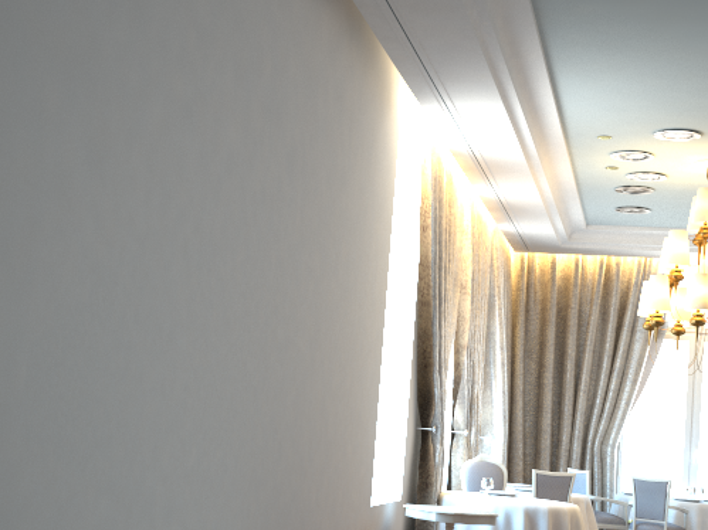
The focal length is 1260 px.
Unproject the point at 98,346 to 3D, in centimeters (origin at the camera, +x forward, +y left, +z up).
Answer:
(496, 102, -33)

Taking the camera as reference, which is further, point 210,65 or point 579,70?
point 579,70

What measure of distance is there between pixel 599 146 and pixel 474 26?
446 cm

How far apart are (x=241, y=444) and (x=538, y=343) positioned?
11.7 m

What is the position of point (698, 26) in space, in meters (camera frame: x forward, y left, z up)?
(8.82, -2.34, 1.63)

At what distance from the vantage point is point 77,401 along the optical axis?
4792mm

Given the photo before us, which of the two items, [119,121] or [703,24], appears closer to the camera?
[119,121]

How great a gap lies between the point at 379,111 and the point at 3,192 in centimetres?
598

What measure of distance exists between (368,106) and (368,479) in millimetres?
2991

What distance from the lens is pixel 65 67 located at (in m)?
4.57

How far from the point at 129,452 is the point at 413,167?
23.3 ft

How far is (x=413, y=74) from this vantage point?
9.51 meters

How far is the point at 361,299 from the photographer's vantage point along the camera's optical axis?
958 cm

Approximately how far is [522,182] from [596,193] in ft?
6.40

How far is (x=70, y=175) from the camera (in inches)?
183

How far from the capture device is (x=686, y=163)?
12993mm

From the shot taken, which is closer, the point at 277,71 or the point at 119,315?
the point at 119,315

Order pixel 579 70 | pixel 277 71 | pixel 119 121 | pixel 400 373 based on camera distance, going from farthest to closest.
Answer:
1. pixel 400 373
2. pixel 579 70
3. pixel 277 71
4. pixel 119 121

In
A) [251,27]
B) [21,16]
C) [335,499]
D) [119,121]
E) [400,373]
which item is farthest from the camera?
[400,373]

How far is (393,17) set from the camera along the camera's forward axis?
27.0 ft

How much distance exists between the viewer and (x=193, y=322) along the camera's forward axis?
602 centimetres

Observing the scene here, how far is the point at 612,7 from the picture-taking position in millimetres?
8555

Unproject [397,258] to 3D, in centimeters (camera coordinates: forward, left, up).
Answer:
(1195, -41, 6)
